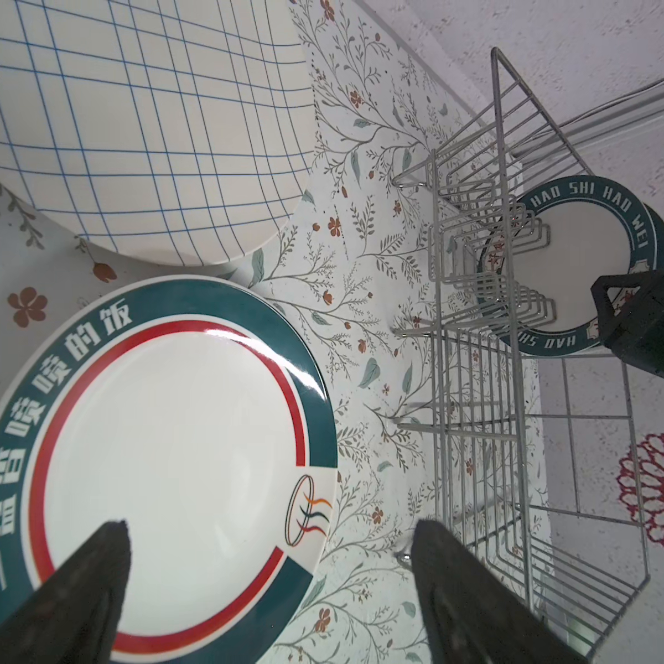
(1) The flat plate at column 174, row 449 — how far ahead of the fingertips along the approach axis (cm)?
Solution: 9.6
(2) Does the end effector have to travel left to line up with the flat plate? Write 1 for yes and 0 for no.
Solution: 1
